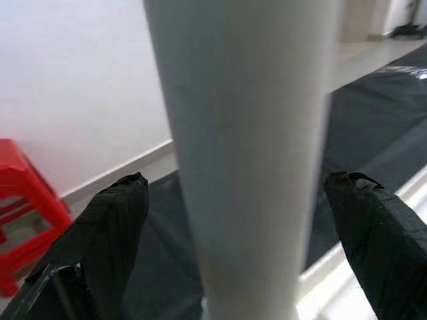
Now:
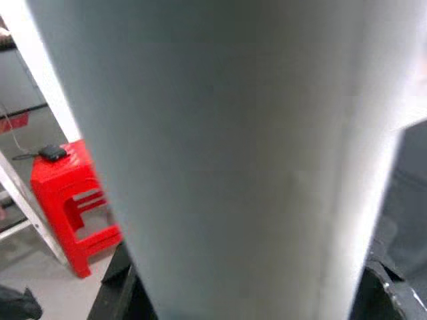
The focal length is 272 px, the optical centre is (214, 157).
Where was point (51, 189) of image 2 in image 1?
out of view
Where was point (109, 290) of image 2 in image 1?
on the gripper
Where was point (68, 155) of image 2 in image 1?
out of view
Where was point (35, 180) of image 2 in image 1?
out of view
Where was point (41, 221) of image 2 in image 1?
out of view
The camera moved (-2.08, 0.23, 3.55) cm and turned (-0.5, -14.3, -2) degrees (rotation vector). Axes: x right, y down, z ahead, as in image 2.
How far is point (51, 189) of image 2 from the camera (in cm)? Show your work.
In image 1: out of view, so can't triangulate
Estimated depth ≈ 82.4 cm
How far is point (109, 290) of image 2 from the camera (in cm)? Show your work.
In image 1: it moves with the camera, so can't triangulate
Estimated depth ≈ 6.4 cm
